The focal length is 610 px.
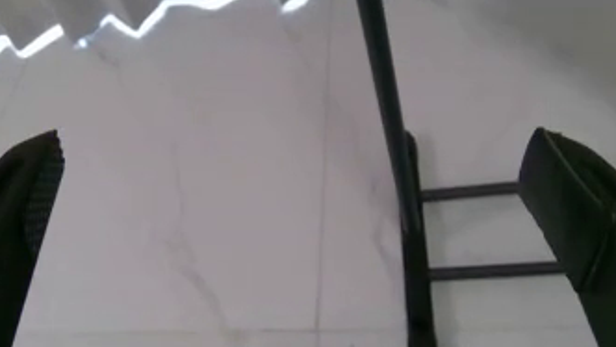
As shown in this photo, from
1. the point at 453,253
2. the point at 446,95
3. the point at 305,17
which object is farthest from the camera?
the point at 305,17

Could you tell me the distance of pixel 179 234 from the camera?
1.077m

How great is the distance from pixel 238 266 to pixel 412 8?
0.670m

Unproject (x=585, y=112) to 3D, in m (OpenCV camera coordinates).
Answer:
(0.463, -0.103, 1.066)

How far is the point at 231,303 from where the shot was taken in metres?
0.976

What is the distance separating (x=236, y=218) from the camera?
107.6cm

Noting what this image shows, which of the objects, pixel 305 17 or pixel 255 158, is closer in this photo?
pixel 255 158

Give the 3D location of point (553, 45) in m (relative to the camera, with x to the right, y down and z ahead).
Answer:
(0.451, -0.238, 1.165)

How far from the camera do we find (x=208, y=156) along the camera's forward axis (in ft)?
3.852

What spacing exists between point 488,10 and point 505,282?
0.598m

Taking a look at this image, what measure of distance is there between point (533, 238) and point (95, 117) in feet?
3.013

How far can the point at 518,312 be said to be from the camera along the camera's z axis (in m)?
0.885

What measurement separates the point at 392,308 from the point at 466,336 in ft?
0.361

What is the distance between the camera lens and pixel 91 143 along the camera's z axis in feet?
4.154

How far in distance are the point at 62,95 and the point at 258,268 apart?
710 mm

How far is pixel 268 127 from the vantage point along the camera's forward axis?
119.0 centimetres

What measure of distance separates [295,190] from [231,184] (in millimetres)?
128

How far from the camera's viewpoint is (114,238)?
1.098 meters

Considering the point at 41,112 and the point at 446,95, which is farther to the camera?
the point at 41,112

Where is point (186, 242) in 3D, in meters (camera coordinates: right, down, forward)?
(-0.219, 0.124, 1.066)

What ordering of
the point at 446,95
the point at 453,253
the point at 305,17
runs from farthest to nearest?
the point at 305,17 > the point at 446,95 > the point at 453,253

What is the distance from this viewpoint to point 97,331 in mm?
986

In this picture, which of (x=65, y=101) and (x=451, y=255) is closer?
(x=451, y=255)
